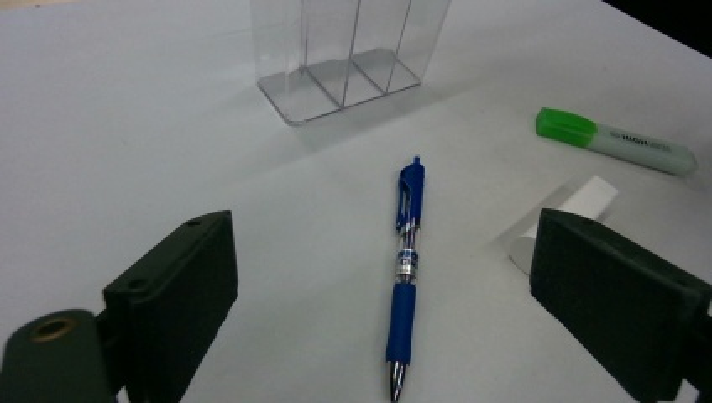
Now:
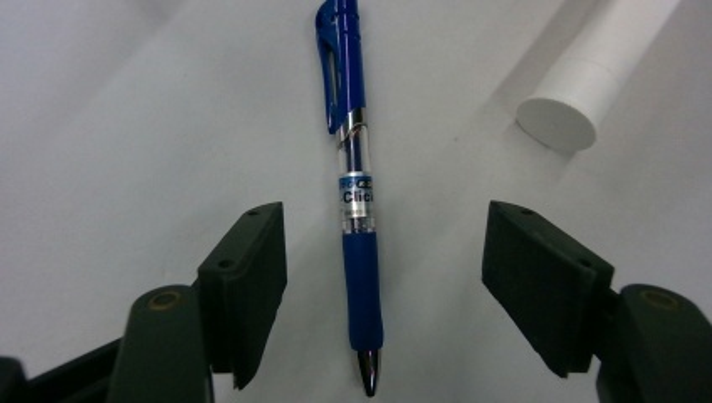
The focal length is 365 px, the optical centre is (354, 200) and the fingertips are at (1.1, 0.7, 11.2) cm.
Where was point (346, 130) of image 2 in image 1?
[409, 226]
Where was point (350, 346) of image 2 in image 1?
[382, 365]
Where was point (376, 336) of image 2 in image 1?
[407, 354]
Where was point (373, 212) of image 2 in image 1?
[416, 275]
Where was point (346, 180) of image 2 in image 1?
[404, 252]
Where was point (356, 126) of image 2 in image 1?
[415, 227]
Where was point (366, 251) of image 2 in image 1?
[409, 295]
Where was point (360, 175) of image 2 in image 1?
[412, 251]
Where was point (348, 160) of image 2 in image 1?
[406, 242]
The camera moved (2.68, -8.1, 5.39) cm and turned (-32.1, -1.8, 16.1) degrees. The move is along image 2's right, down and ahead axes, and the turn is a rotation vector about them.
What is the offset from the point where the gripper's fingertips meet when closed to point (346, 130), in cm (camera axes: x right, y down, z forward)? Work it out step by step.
Match in image 1: (409, 226)
Lens distortion: small
With the camera's turn undone = (409, 226) rotated by (32.1, 1.8, -16.1) degrees = (403, -14)
Shift in y = -14 − 130 = -144 px
Pixels from centre = -14 − 200 = -214 px
Depth = (focal length × move down − pixels from centre × move ahead) ÷ shift = (365 × (-8.1) − (-214) × 5.39) ÷ (-144) = (-2956.5 − (-1153.46)) ÷ (-144) = -1803.04 ÷ (-144) = 12.5 cm
Right of the camera = (x − centre x) × depth ÷ focal length = (346 − 354) × 12.5 ÷ 365 = -0.3 cm
Down from the camera = (y − centre y) × depth ÷ focal length = (130 − 200) × 12.5 ÷ 365 = -2.4 cm
From the fingertips = (right, down, depth) − fingertips = (-0.3, -2.4, 12.5) − (1.1, 0.7, 11.2) = (-1.4, -3.1, 1.3) cm
Between the fingers? no
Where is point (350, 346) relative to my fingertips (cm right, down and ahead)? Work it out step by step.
Match in image 1: (382, 365)
Lens distortion: small
With the camera's turn undone = (382, 365) rotated by (32.1, 1.8, -16.1) degrees = (405, 138)
Shift in y = 138 − 346 = -208 px
Pixels from centre = 138 − 200 = -62 px
Depth = (focal length × move down − pixels from centre × move ahead) ÷ shift = (365 × (-8.1) − (-62) × 5.39) ÷ (-208) = (-2956.5 − (-334.18)) ÷ (-208) = -2622.32 ÷ (-208) = 12.6 cm
Right of the camera = (x − centre x) × depth ÷ focal length = (350 − 354) × 12.6 ÷ 365 = -0.1 cm
Down from the camera = (y − centre y) × depth ÷ focal length = (346 − 200) × 12.6 ÷ 365 = 5.0 cm
From the fingertips = (right, down, depth) − fingertips = (-0.1, 5.0, 12.6) − (1.1, 0.7, 11.2) = (-1.2, 4.3, 1.4) cm
Between the fingers? no
